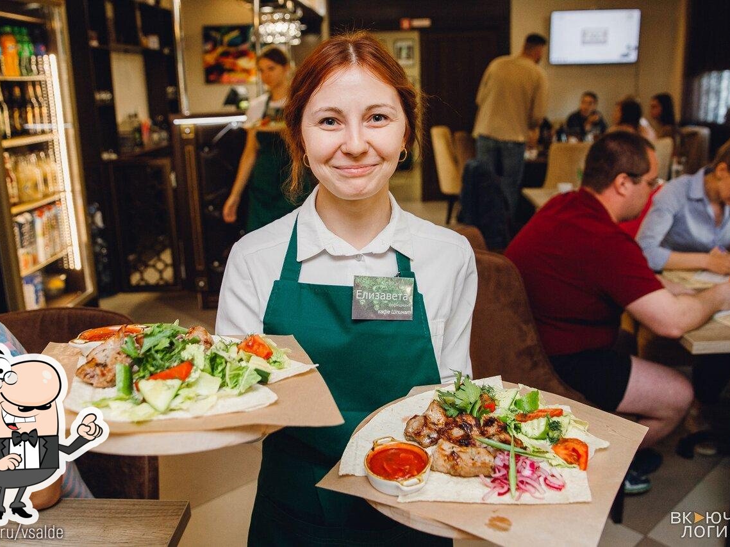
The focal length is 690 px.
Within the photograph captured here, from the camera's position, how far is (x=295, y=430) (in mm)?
1319

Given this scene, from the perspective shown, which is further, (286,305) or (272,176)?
(272,176)

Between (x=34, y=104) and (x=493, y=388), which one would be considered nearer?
(x=493, y=388)

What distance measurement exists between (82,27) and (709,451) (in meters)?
4.70

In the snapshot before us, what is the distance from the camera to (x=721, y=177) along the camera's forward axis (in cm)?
300

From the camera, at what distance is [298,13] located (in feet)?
24.5

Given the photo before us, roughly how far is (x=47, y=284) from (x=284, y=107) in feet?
11.4

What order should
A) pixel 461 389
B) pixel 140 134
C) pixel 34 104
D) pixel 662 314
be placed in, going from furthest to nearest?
pixel 140 134 → pixel 34 104 → pixel 662 314 → pixel 461 389

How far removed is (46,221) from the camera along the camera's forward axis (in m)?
4.11

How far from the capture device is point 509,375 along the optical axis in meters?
2.30

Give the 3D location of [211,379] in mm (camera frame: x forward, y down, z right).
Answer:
(972, 149, -217)

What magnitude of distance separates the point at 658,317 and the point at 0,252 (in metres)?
2.84

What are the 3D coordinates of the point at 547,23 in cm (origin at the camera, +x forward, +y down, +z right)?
(983, -352, 256)

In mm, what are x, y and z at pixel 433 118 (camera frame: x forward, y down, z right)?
(10166, -2272, 1001)

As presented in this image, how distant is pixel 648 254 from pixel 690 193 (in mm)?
358

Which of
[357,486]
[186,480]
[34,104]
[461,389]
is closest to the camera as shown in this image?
[357,486]

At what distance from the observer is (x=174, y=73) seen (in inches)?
279

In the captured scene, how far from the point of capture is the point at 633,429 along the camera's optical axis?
1134 millimetres

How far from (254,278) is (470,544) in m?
1.57

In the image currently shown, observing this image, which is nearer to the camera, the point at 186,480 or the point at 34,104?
the point at 186,480

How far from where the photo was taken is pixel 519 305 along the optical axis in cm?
223

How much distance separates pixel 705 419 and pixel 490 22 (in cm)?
766

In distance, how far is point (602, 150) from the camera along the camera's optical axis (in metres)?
2.57
